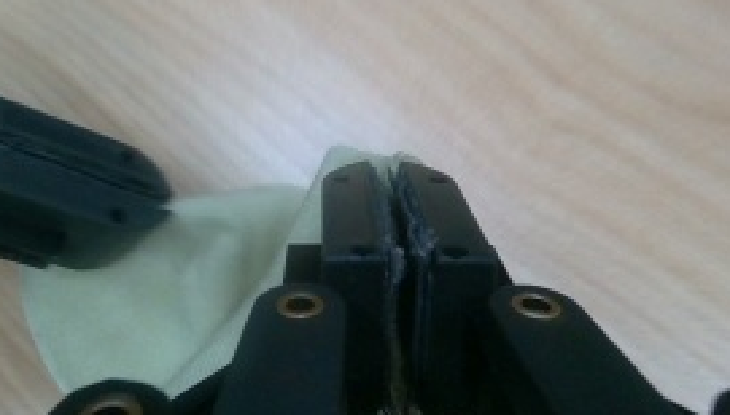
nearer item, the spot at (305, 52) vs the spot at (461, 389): the spot at (461, 389)
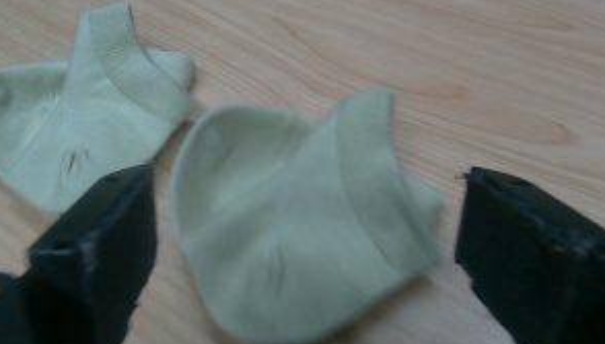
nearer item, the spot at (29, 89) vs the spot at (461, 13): the spot at (29, 89)
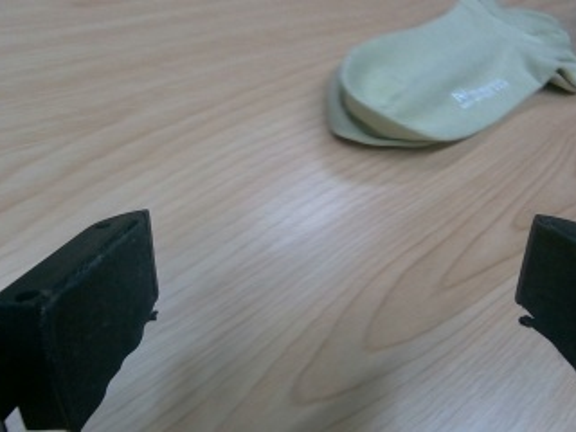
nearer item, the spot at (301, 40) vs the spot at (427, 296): the spot at (427, 296)
